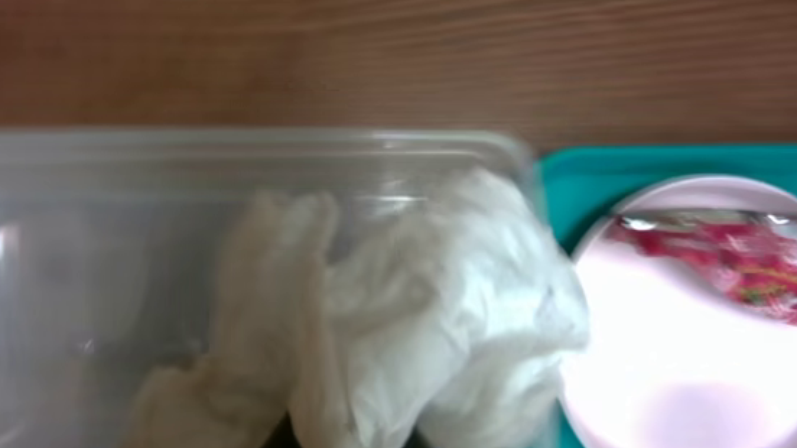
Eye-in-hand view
**hmm, the red-and-brown snack wrapper... left of my hand or right?**
Looks like right.

**how far do the fingers have to go forward to get to the red-and-brown snack wrapper**
About 0.150 m along the axis.

